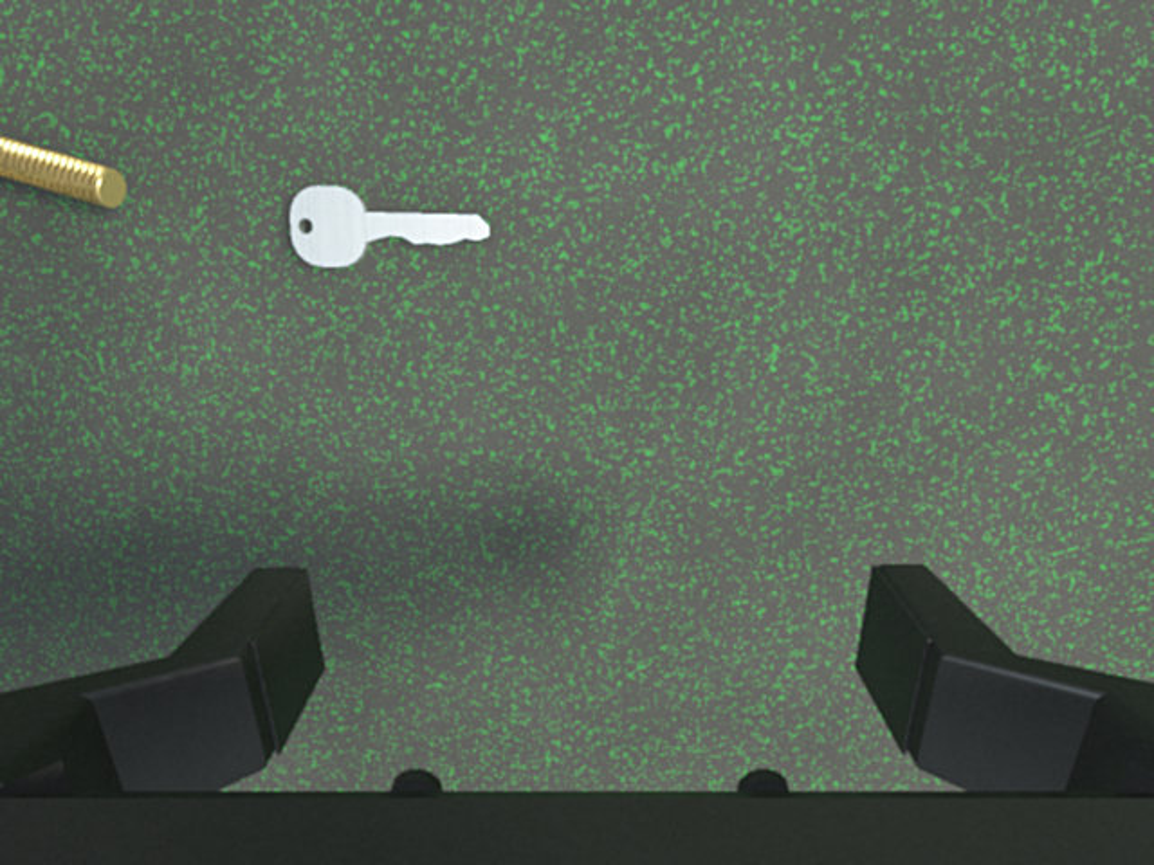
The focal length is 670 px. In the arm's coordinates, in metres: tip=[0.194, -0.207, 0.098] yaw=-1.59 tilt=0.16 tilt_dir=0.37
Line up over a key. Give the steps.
Key: at (357, 227)
Going straight down, the gripper lands at: (602, 496)
Gap right in the image ~ -0.063 m
Gap up in the image ~ 0.074 m
Image right, in the arm's axes = (cos(yaw), sin(yaw)) = (cos(-1.59), sin(-1.59)) = (-0.019, -1.000)
Image up, in the arm's axes = (-sin(yaw), cos(yaw)) = (1.000, -0.019)
Move = gap right * image right + gap up * image up = -0.063 * (-0.019, -1.000) + 0.074 * (1.000, -0.019) = (0.075, 0.062) m
Goal = tip + move = (0.194, -0.207) + (0.075, 0.062) = (0.269, -0.145) m
Distance to move = sqrt(0.075**2 + 0.062**2) = 0.097 m
Already lined up (within 0.02 m)? 0.097 >= 0.02, so no
